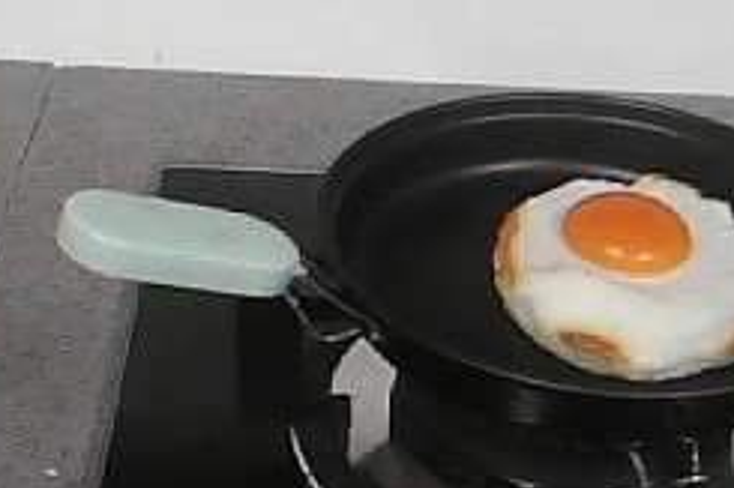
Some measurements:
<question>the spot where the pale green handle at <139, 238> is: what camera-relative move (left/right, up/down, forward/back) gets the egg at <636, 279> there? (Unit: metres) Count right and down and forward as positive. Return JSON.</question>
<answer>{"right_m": -0.139, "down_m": -0.010, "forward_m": -0.067}</answer>
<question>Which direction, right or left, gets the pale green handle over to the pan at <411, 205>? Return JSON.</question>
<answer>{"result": "right"}</answer>
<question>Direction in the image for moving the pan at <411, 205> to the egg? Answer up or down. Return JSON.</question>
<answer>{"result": "down"}</answer>
